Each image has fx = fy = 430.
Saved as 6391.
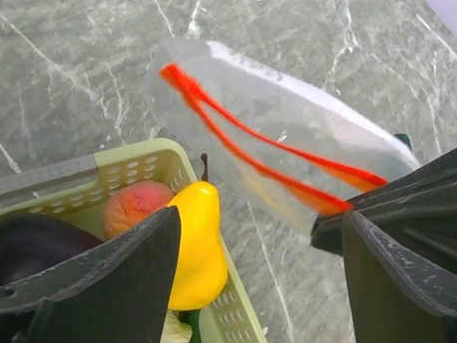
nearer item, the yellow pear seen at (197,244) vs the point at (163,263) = point at (163,263)
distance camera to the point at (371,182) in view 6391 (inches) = 6.4
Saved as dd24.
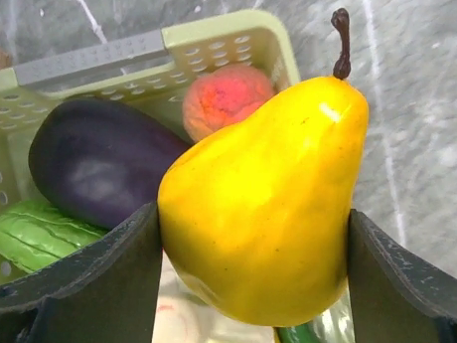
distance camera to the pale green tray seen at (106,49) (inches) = 9.2
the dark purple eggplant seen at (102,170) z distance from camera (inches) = 9.7
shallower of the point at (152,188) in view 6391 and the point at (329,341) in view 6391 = point at (152,188) in view 6391
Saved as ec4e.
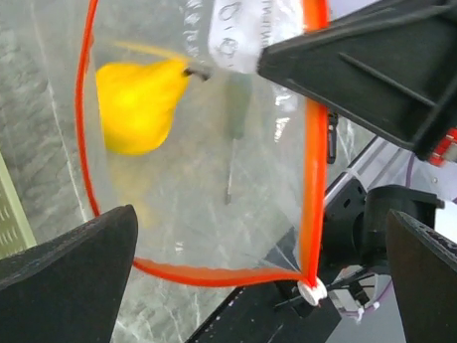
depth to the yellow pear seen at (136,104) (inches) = 12.6
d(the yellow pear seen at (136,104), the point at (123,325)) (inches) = 7.7
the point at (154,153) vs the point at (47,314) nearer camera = point at (47,314)
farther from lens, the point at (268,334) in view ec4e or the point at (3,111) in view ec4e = point at (268,334) in view ec4e
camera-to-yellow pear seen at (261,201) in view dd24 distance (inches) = 4.7
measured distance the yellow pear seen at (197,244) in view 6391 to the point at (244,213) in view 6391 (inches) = 5.8
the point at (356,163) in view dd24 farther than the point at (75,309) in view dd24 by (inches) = 1.8
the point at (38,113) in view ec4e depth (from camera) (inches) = 15.2
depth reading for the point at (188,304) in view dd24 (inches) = 7.9
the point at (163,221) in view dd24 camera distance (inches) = 5.3
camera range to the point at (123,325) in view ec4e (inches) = 15.2
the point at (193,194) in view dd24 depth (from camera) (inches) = 5.2
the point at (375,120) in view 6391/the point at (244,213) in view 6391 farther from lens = point at (375,120) in view 6391
